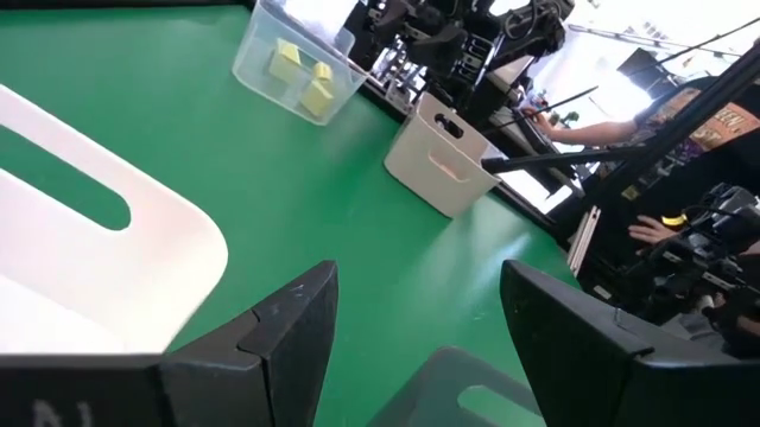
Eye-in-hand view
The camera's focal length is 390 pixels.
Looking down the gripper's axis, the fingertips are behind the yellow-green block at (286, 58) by 34.6cm.
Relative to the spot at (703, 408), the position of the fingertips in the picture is higher.
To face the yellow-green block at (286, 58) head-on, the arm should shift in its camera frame up.
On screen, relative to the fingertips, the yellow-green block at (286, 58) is higher.
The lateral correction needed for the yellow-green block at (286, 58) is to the left.
